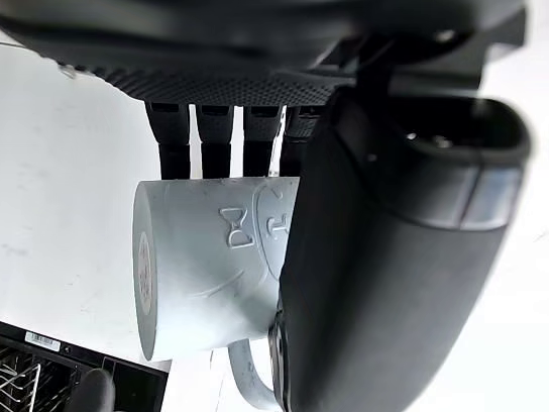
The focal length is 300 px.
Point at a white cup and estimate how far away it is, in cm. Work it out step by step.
Location: (209, 237)
Edge pixels: (215, 180), (215, 347)
Apparent size = 347 − 180 = 167 px
True size ≈ 6.3 cm
Depth = focal length × true size / apparent size = 300 × 6.3 / 167 = 11.3 cm
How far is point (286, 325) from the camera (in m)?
0.072
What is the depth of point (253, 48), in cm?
4.9
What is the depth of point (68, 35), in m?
0.048
